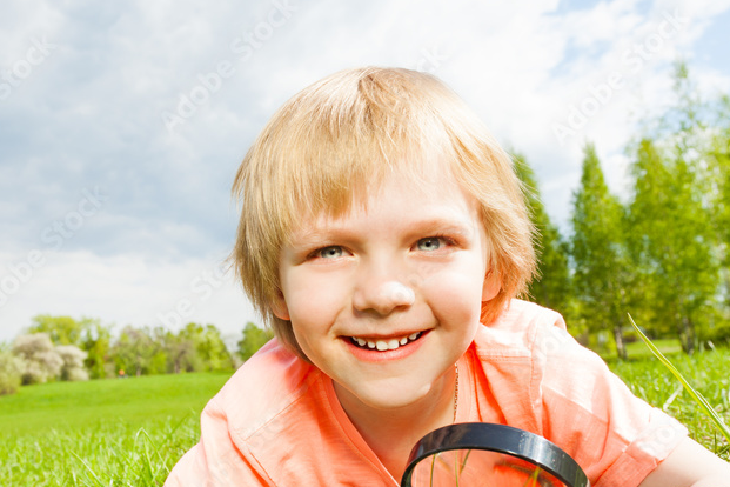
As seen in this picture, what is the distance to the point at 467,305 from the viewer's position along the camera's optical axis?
201 centimetres

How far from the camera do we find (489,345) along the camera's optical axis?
2386mm

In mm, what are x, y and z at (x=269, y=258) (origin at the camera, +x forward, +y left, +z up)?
(2229, 341, -53)

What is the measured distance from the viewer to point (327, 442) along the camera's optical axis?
7.69ft

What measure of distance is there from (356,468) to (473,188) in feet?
3.63

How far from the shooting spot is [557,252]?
36292 millimetres

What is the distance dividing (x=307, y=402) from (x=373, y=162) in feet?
3.10

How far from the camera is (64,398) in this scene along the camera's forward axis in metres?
39.0

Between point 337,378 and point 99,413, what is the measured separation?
86.5 feet

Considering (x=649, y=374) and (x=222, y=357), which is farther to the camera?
(x=222, y=357)

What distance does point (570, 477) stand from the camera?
1.55m

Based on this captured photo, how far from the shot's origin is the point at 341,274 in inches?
77.0

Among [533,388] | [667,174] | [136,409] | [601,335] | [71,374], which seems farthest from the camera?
[71,374]

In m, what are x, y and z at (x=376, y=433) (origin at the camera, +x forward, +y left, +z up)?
(2.38, -0.04, -0.73)

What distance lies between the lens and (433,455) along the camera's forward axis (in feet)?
5.38

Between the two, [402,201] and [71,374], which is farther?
[71,374]

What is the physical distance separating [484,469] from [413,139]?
106cm

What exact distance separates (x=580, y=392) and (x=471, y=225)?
2.30 ft

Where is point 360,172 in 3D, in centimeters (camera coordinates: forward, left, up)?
(204, 2, 22)

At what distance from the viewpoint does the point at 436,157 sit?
213 cm

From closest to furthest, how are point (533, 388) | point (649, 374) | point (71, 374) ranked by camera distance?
point (533, 388)
point (649, 374)
point (71, 374)

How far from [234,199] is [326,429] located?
38.1 inches

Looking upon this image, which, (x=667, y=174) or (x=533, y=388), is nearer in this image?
(x=533, y=388)
